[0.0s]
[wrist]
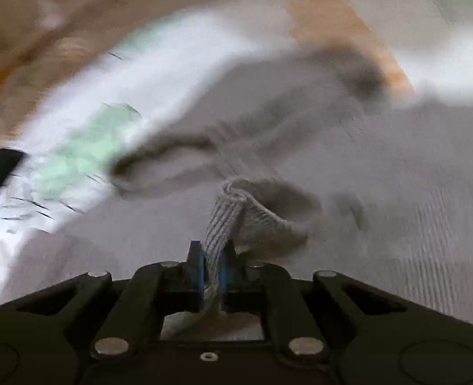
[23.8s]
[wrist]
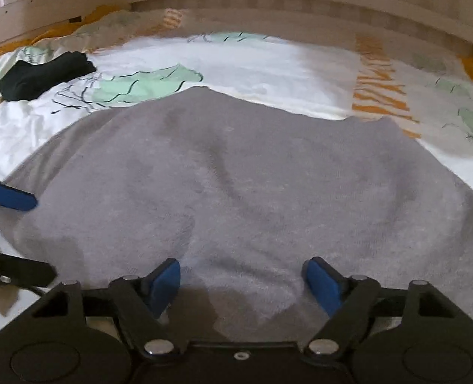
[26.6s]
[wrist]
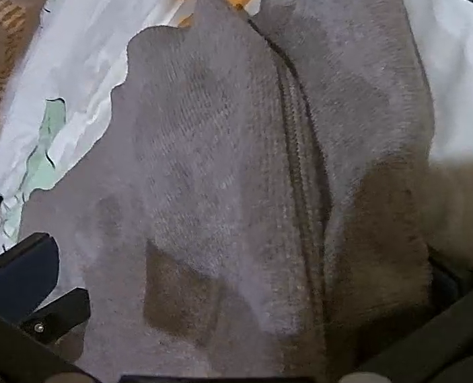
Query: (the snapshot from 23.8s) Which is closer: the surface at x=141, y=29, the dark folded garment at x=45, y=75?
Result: the dark folded garment at x=45, y=75
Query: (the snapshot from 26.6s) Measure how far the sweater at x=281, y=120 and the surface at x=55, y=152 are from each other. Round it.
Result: 42 cm
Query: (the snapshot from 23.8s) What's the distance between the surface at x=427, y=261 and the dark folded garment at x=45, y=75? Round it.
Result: 73 cm
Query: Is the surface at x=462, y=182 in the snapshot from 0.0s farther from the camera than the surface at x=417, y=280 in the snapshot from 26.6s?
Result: yes
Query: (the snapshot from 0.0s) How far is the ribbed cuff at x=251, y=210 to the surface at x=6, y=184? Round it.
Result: 62 cm
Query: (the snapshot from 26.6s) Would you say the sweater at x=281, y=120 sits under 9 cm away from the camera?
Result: no
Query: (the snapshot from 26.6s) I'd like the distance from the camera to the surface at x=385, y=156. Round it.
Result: 11 cm
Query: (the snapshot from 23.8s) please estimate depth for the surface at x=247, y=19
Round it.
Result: 97 cm
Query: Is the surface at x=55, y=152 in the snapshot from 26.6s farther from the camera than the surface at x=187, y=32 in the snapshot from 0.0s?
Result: no
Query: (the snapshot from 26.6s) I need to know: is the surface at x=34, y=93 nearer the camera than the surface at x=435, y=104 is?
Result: no
